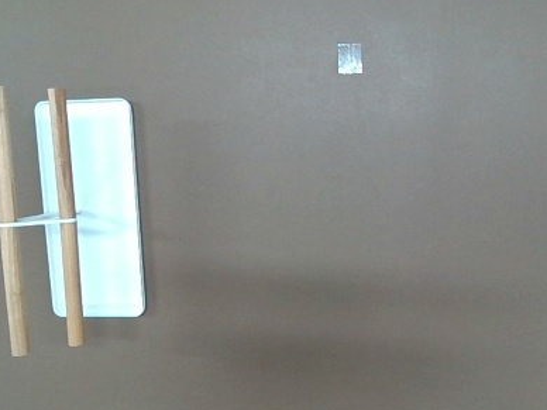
Question: Looking at this photo, what's the depth of point (76,27)?
Answer: 59.9 cm.

Question: Find the distance between point (213,133) and point (131,93).
Answer: 9.7 cm.

Question: how far between point (219,279) and point (365,252)
Answer: 16.3 cm.

Question: How far off is point (219,279) from whoever took this picture?
Answer: 60.2 cm.

Question: Has point (16,44) got more than 40 cm of space between it and the camera? Answer yes or no.
Answer: Yes.

Question: how far away is point (16,44) from point (76,27)
Answer: 7.1 cm.

Question: How far off is point (213,133) from whoever took this picture?
Answer: 58.8 cm.

